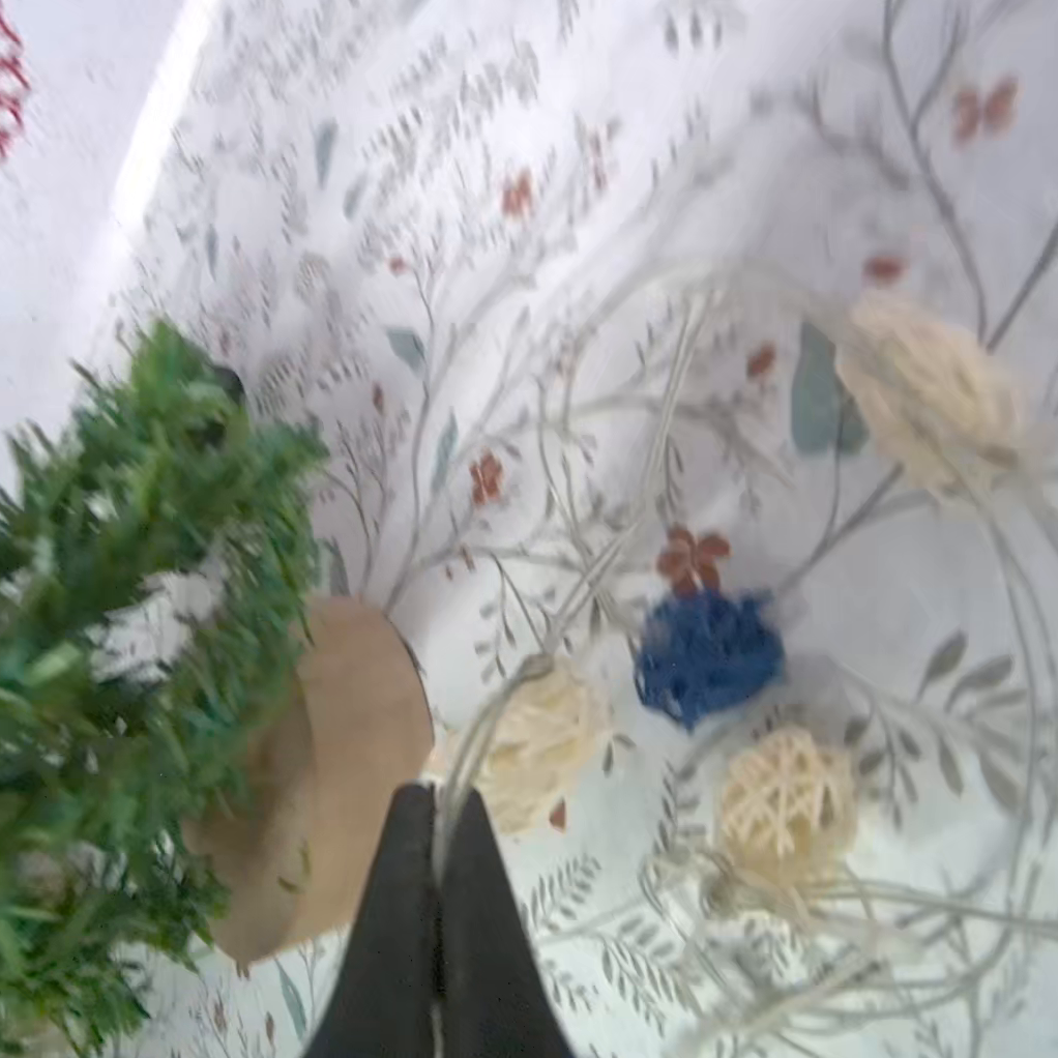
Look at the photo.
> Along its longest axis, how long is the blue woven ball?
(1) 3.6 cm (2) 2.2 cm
(1) 3.6 cm
